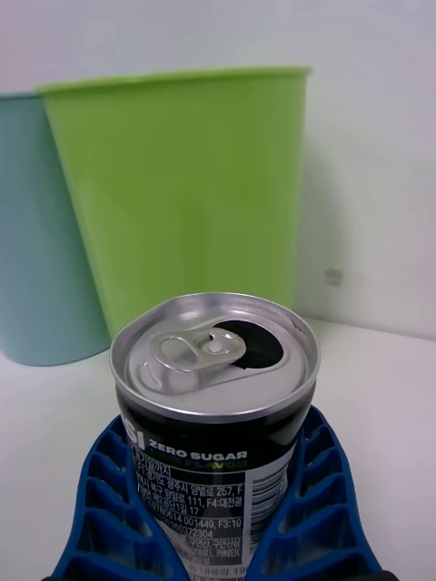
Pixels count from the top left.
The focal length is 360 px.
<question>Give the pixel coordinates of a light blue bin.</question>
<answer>(40,228)</answer>
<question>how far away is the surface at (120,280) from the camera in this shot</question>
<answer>Roughly 8.6 in.</answer>
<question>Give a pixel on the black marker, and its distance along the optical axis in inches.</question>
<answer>I don't see the black marker anywhere in the frame.</answer>
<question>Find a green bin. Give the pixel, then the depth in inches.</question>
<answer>(181,200), 7.2 in</answer>
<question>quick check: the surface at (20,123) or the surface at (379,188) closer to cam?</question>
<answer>That would be the surface at (20,123).</answer>
